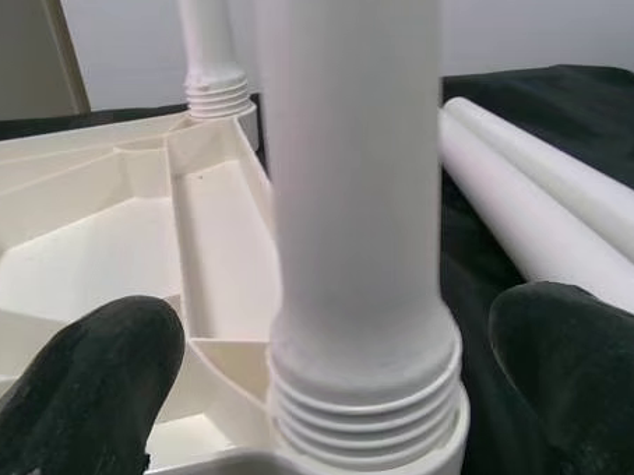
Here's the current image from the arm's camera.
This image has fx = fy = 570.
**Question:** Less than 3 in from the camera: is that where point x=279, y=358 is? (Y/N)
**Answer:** N

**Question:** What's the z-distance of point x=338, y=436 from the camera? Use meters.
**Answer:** around 0.130 m

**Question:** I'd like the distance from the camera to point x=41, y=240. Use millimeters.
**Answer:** around 325 mm

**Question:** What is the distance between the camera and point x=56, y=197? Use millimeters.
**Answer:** around 334 mm

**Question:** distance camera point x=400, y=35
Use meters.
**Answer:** around 0.101 m

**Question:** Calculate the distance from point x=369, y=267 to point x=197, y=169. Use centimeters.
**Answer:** around 32.8 cm

